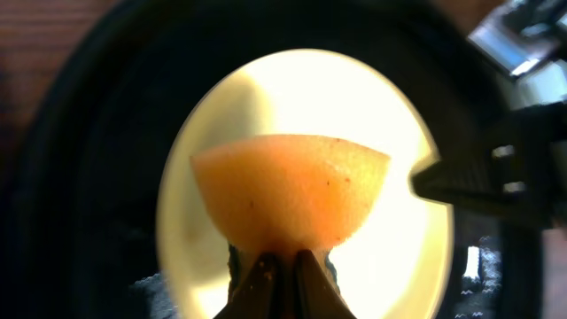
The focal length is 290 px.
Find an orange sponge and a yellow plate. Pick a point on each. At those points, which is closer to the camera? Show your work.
Orange sponge: pixel (290, 186), depth ≈ 8.9 cm
Yellow plate: pixel (304, 91), depth ≈ 19.4 cm
Compare the depths: 8.9 < 19.4
Closer: orange sponge
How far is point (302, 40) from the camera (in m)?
0.202
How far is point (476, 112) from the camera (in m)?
0.264
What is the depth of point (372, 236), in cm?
19.9
